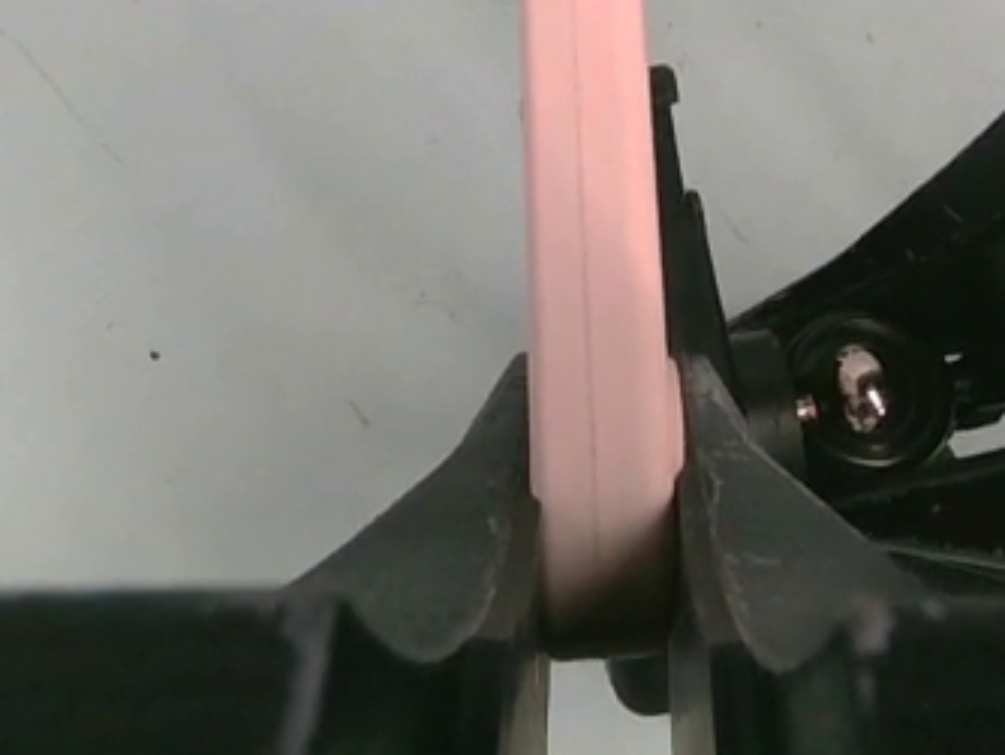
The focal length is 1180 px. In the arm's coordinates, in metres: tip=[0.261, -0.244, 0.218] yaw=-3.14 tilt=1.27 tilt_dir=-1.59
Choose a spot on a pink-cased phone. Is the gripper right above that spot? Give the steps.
Pink-cased phone: at (603, 383)
Spot straight below the gripper: (615, 353)
Error right in the picture ≈ -0.004 m
Error up in the picture ≈ -0.014 m
Picture right, in the arm's axes = (cos(yaw), sin(yaw)) = (cos(-3.14), sin(-3.14)) = (-1.000, -0.002)
Picture up, in the arm's axes = (-sin(yaw), cos(yaw)) = (0.002, -1.000)
Move = error right × picture right + error up × picture up = -0.004 × (-1.000, -0.002) + (-0.014) × (0.002, -1.000) = (0.004, 0.014) m
New position = tip + move = (0.261, -0.244) + (0.004, 0.014) = (0.265, -0.230) m
Distance to move = √(0.004² + 0.014²) = 0.015 m
Lined up (within 0.02 m)? 0.015 < 0.02, so yes
